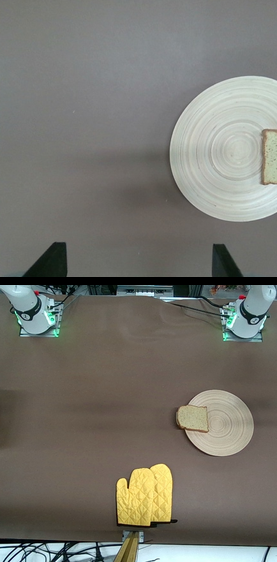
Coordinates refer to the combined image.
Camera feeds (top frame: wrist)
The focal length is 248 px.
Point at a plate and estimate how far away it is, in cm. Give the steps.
Pixel: (225, 152)
Opposite edges: (223, 219), (257, 77)
Span in the image = sqrt((257 - 223)**2 + (219 - 77)**2) = 146 px
Physical span ~ 29.9 cm
Distance = focal length * physical span / span in the image = 248 * 29.9 / 146 = 50.8 cm
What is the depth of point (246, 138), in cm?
51.9
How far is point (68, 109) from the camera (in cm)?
51.9
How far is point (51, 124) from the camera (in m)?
0.526
